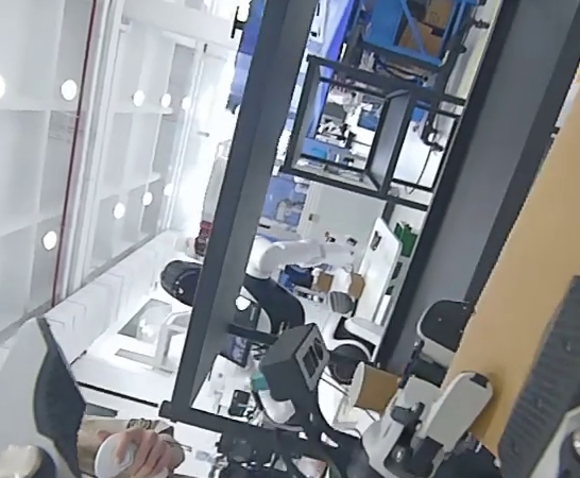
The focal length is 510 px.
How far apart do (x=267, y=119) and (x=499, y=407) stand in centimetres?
49.9

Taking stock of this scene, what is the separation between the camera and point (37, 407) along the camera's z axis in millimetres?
94

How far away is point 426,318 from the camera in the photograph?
0.368m

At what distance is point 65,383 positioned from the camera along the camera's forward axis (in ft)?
0.351

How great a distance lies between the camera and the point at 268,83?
0.615 m

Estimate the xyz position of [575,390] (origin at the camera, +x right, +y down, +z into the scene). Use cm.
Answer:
(4.4, 2.4, 7.6)

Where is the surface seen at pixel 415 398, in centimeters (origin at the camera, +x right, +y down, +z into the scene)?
(8.2, 11.0, 33.6)

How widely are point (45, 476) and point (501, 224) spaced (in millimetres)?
588

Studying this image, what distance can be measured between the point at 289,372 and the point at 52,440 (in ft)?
0.873

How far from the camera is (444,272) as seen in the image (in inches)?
29.03

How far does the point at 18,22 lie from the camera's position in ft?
13.207

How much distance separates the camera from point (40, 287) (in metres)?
5.050

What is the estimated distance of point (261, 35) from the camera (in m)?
0.579

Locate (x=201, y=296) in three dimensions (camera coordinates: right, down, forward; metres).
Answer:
(-0.116, 0.080, 0.658)

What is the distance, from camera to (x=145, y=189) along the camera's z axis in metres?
5.626
